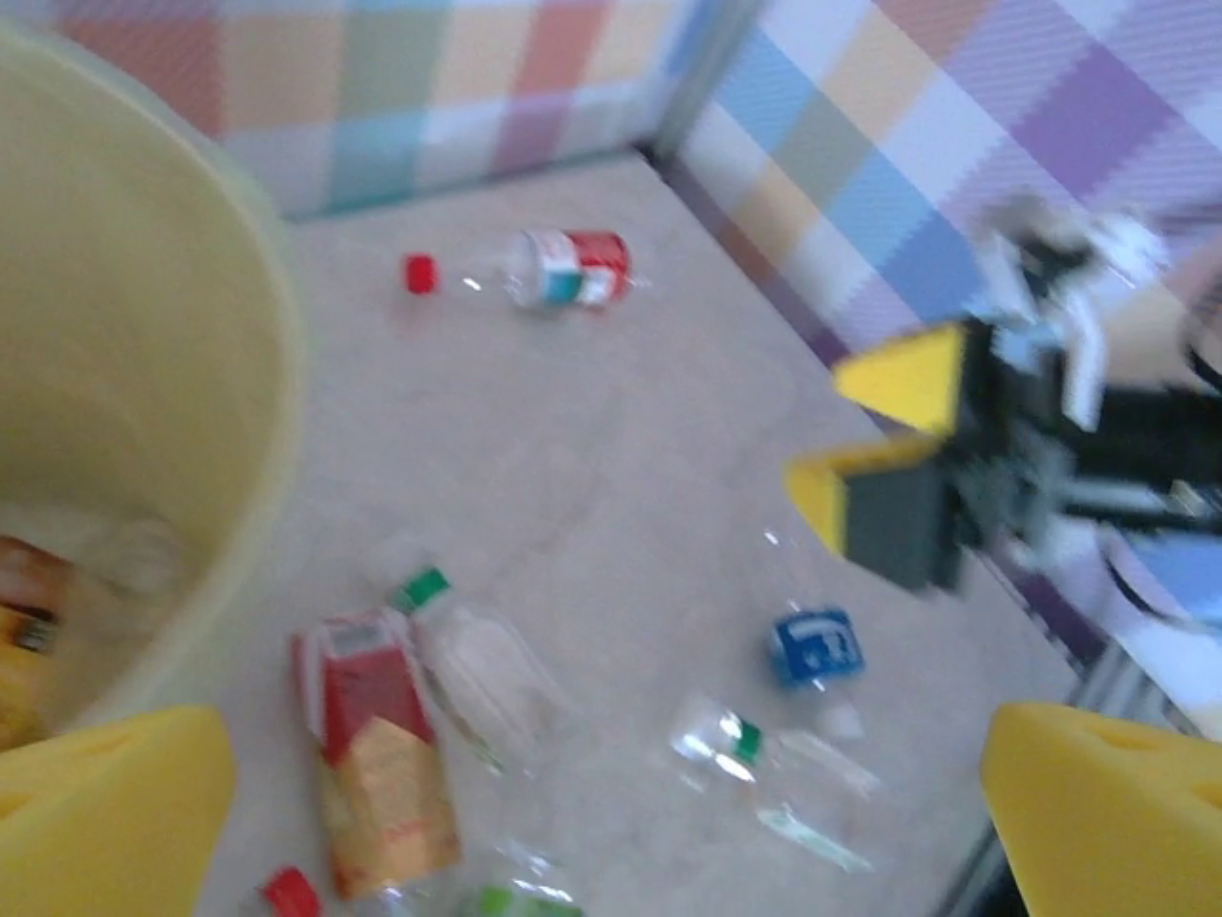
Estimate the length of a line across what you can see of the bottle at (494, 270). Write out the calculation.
Physical size ≈ 20.1 cm
Edge pixels: (403, 270), (636, 270)
Size in the image = 636 - 403 = 233 px
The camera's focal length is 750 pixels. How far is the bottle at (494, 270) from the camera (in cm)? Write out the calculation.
Depth = focal length × physical size / size in the image = 750 × 20.1 / 233 = 64.7 cm
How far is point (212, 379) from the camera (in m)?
0.28
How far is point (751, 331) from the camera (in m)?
0.77
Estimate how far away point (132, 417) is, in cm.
34.8
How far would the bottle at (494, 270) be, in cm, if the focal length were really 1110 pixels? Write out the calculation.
Depth = focal length × physical size / size in the image = 1110 × 20.1 / 233 = 95.8 cm
